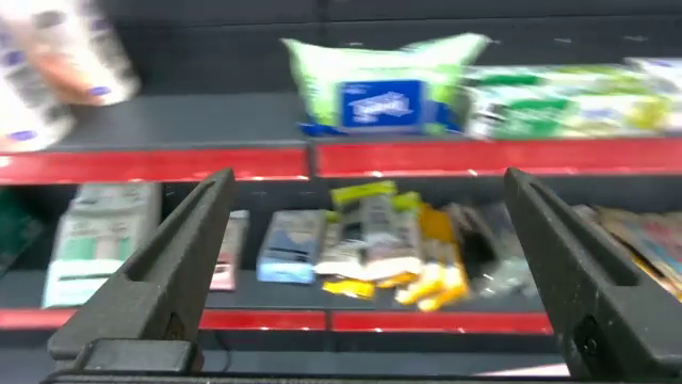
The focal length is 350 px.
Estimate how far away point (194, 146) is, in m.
0.429
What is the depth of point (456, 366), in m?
1.078
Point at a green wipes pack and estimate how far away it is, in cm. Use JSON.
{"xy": [373, 91], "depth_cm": 37.2}
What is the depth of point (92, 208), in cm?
81.0
